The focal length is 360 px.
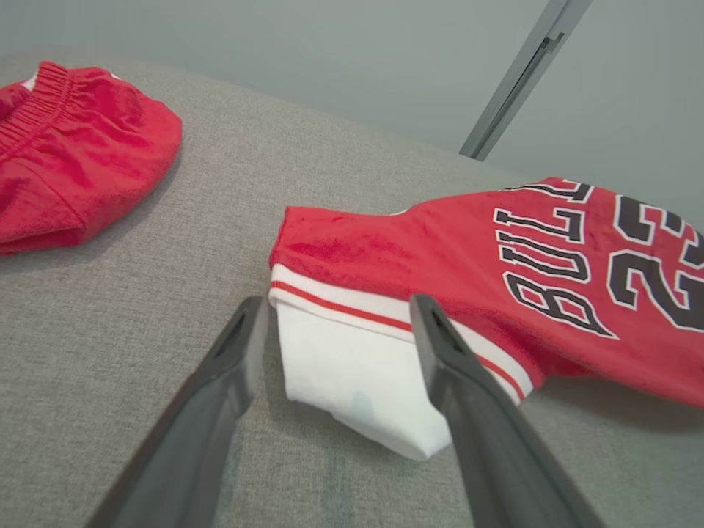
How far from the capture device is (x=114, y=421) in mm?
136

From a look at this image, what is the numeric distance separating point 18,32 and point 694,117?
1223mm

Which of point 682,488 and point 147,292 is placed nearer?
point 147,292

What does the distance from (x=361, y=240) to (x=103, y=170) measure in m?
0.13

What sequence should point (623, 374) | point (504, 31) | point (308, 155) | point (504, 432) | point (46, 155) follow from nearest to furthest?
1. point (504, 432)
2. point (46, 155)
3. point (623, 374)
4. point (308, 155)
5. point (504, 31)

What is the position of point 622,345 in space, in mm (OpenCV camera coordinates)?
(153, 46, 206)

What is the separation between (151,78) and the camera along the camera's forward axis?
32.9 cm

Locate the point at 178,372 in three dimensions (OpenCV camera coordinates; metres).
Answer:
(-0.074, 0.046, 0.154)

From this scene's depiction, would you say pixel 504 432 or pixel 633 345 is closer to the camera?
pixel 504 432

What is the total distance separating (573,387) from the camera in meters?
0.22

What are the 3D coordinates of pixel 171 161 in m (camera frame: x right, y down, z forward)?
(-0.111, -0.063, 0.218)

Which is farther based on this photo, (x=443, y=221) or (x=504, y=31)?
(x=504, y=31)

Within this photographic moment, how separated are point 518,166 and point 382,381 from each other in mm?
738

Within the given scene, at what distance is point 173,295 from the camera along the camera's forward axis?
6.88 inches

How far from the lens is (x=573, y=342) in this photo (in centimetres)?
18.9

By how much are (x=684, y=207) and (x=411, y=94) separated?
0.73 metres

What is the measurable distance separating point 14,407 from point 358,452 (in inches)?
5.31

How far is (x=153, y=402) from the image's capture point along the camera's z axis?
144mm

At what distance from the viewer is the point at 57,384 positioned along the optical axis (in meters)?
0.14

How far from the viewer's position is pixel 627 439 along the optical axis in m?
0.21

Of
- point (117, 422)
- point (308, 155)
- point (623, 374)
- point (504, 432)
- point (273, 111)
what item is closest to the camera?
point (504, 432)

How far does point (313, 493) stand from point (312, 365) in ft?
0.17

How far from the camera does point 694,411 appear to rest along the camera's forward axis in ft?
0.81
